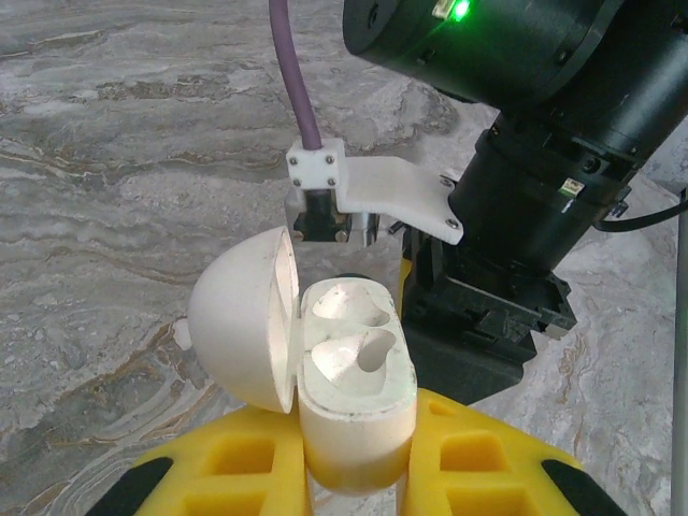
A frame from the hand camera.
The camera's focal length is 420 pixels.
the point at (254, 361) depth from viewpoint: 0.062 meters
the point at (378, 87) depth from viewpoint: 0.503 meters
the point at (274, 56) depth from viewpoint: 0.474 meters
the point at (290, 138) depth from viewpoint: 0.384 meters
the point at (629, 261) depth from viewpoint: 0.427 meters
